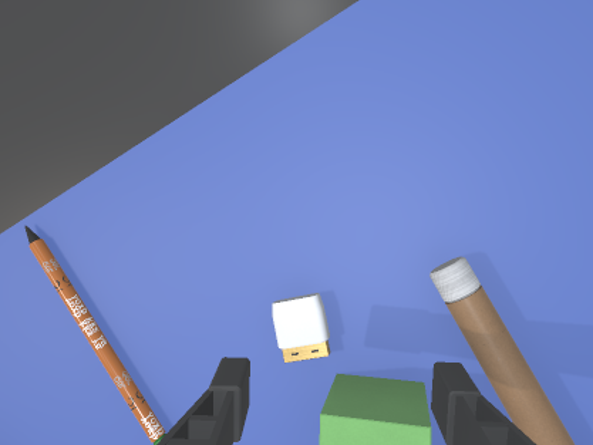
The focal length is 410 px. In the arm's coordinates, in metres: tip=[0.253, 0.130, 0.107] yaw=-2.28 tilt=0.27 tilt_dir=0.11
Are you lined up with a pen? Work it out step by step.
Pen: pixel (95, 339)
Where the gripper would land: (355, 343)
Error right in the picture: about -0.125 m
Error up in the picture: about -0.006 m
Picture right, in the arm's axes = (cos(yaw), sin(yaw)) = (cos(-2.28), sin(-2.28)) = (-0.651, -0.759)
Picture up, in the arm's axes = (-sin(yaw), cos(yaw)) = (0.759, -0.651)
Move = error right * picture right + error up * picture up = -0.125 * (-0.651, -0.759) + (-0.006) * (0.759, -0.651) = (0.077, 0.099) m
Target = tip + move = (0.253, 0.130) + (0.077, 0.099) = (0.330, 0.229) m
Distance to move = sqrt(0.077^2 + 0.099^2) = 0.125 m
Lined up (within 0.02 m)? 0.125 >= 0.02, so no
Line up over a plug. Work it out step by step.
Plug: pixel (302, 327)
Where the gripper would land: (355, 343)
Error right in the picture: about -0.021 m
Error up in the picture: about 0.008 m
Picture right, in the arm's axes = (cos(yaw), sin(yaw)) = (cos(-2.28), sin(-2.28)) = (-0.651, -0.759)
Picture up, in the arm's axes = (-sin(yaw), cos(yaw)) = (0.759, -0.651)
Move = error right * picture right + error up * picture up = -0.021 * (-0.651, -0.759) + 0.008 * (0.759, -0.651) = (0.020, 0.011) m
Target = tip + move = (0.253, 0.130) + (0.020, 0.011) = (0.273, 0.141) m
Distance to move = sqrt(0.020^2 + 0.011^2) = 0.023 m
Lined up already (within 0.02 m)? 0.023 >= 0.02, so no
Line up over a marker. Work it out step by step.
Marker: pixel (509, 370)
Where the gripper would land: (355, 343)
Error right in the picture: about 0.060 m
Error up in the picture: about 0.000 m
Picture right, in the arm's axes = (cos(yaw), sin(yaw)) = (cos(-2.28), sin(-2.28)) = (-0.651, -0.759)
Picture up, in the arm's axes = (-sin(yaw), cos(yaw)) = (0.759, -0.651)
Move = error right * picture right + error up * picture up = 0.060 * (-0.651, -0.759) + 0.000 * (0.759, -0.651) = (-0.039, -0.046) m
Target = tip + move = (0.253, 0.130) + (-0.039, -0.046) = (0.214, 0.084) m
Distance to move = sqrt((-0.039)^2 + (-0.046)^2) = 0.060 m
Lined up already (within 0.02 m)? 0.060 >= 0.02, so no
